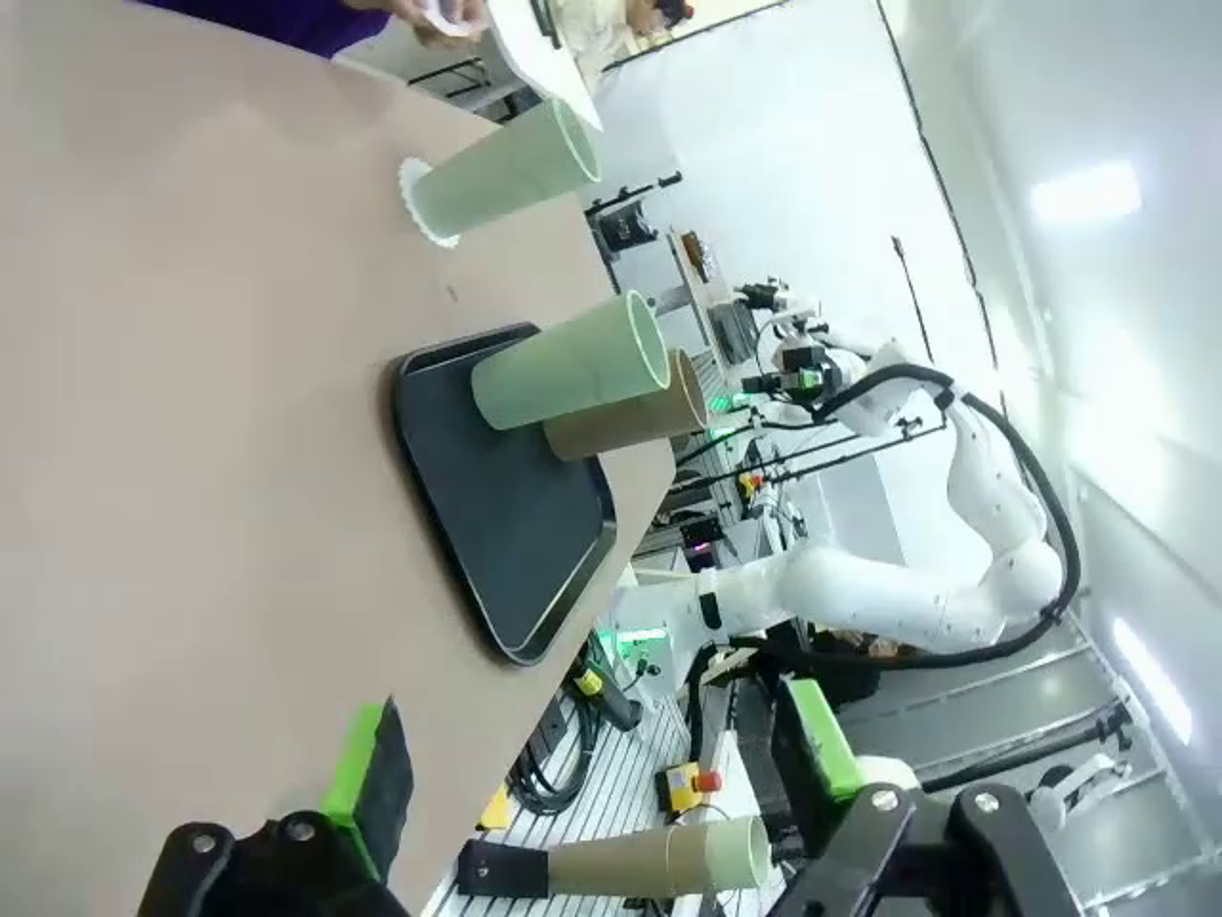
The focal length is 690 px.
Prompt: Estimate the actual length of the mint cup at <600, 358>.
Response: 6.7 inches

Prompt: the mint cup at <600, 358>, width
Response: 2.9 inches

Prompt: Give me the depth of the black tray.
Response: 24.2 inches

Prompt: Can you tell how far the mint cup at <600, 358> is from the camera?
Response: 21.3 inches

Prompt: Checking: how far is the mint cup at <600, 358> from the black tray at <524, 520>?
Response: 6.6 inches

